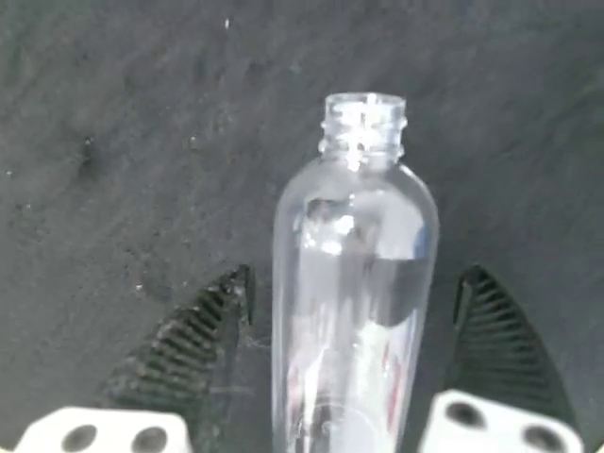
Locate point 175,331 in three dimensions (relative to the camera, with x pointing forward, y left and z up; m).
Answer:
(0.120, 0.034, -0.030)

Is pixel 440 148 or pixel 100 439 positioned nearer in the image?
pixel 100 439

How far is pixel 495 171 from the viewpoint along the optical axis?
130mm

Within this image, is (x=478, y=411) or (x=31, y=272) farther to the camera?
(x=31, y=272)

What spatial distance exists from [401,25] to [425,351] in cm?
11.0

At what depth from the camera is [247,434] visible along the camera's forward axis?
170 millimetres

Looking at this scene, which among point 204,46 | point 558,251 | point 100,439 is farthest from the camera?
point 558,251

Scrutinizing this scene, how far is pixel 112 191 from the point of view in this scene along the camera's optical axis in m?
0.126

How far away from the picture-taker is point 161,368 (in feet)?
0.357

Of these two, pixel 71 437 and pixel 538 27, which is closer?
pixel 71 437

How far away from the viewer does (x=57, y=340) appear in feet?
0.483

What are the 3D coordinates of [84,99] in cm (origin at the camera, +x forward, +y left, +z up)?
(11.5, 5.7, 3.3)

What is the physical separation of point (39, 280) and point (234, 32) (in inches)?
3.88

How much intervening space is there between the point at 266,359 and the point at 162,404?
2.30 inches

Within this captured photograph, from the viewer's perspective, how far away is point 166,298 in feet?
0.468

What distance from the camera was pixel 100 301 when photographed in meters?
0.142

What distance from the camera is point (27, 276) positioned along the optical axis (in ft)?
0.448

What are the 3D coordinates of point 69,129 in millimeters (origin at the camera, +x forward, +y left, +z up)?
(119, 63, 26)

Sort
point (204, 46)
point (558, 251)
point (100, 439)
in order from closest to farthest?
1. point (100, 439)
2. point (204, 46)
3. point (558, 251)

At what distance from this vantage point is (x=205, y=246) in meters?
0.135

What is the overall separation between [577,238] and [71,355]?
0.176 meters

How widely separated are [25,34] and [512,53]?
0.421 ft

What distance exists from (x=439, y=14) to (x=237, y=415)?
0.497 ft
